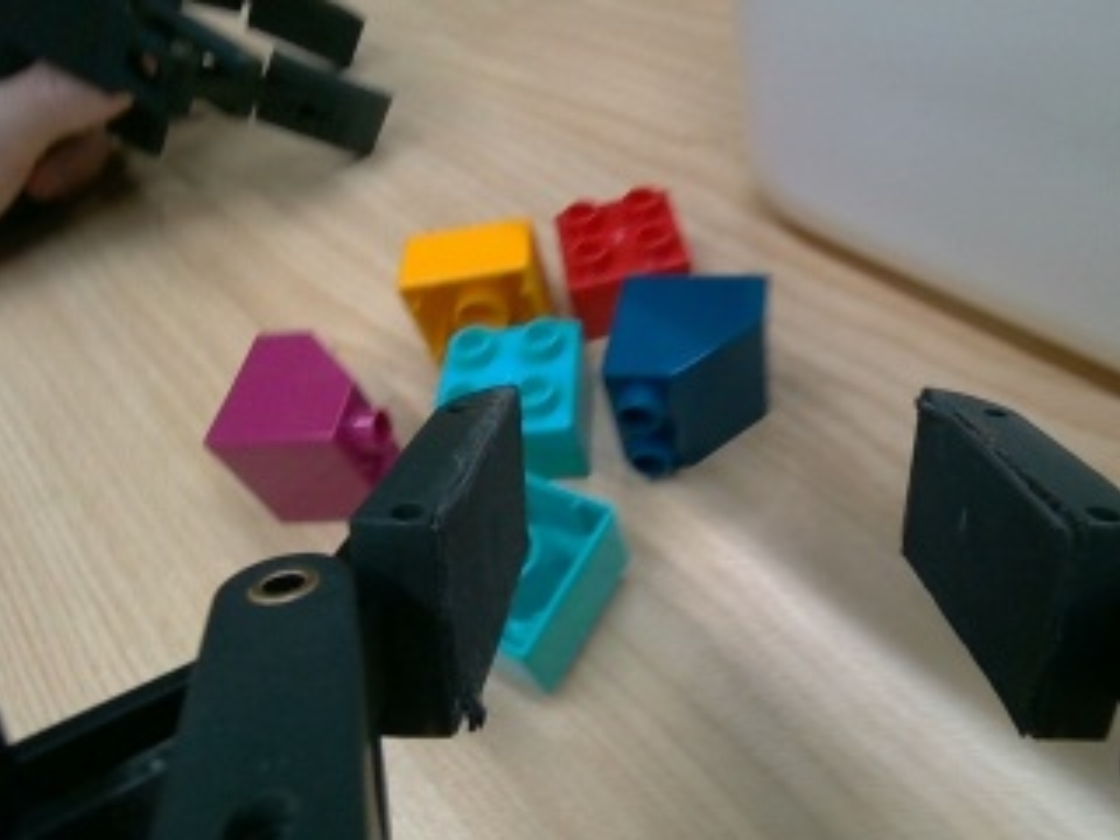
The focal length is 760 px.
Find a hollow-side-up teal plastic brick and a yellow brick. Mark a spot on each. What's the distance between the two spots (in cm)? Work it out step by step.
Hollow-side-up teal plastic brick: at (551, 638), depth ~ 13.1 cm
Yellow brick: at (470, 267), depth ~ 17.6 cm
Gap across the image ~ 7.7 cm
Depth gap = 17.6 - 13.1 = 4.5 cm
Straight-line distance = sqrt(gap across the image**2 + depth gap**2) = sqrt(7.7**2 + 4.5**2) = 8.9 cm
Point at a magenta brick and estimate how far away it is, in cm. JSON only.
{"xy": [299, 435], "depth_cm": 15.0}
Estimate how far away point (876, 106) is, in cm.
15.8
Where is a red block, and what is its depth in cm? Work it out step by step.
Location: (617, 236)
Opposite edges: (568, 277), (679, 235)
Apparent span = sqrt((679 - 568)**2 + (277 - 235)**2) = 119 px
Actual span ~ 2.9 cm
Distance = focal length * actual span / apparent span = 760 * 2.9 / 119 = 18.5 cm
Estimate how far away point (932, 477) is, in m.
0.097
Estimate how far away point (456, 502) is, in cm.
7.6
